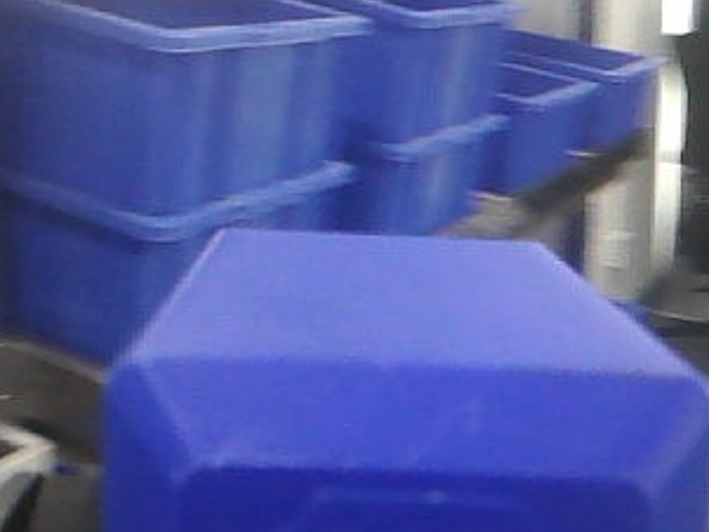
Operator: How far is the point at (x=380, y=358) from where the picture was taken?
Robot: Roughly 8.8 centimetres.
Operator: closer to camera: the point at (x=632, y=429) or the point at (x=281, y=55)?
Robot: The point at (x=632, y=429) is closest.
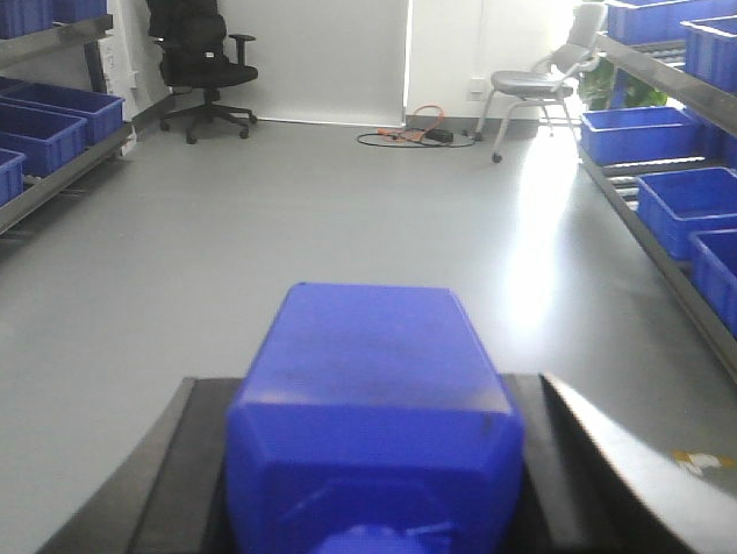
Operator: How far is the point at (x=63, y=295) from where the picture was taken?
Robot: Roughly 202.3 centimetres.
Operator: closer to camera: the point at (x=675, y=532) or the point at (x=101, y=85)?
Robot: The point at (x=675, y=532) is closest.
